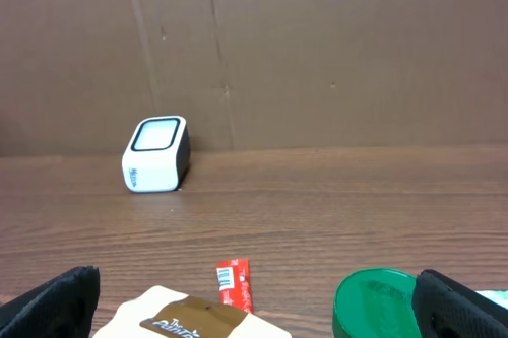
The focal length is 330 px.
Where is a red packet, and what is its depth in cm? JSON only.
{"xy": [234, 276], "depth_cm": 33.8}
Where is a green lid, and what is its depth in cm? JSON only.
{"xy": [374, 321], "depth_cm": 18.8}
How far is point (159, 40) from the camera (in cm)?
58.9
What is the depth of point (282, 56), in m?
0.566
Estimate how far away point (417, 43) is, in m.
0.521
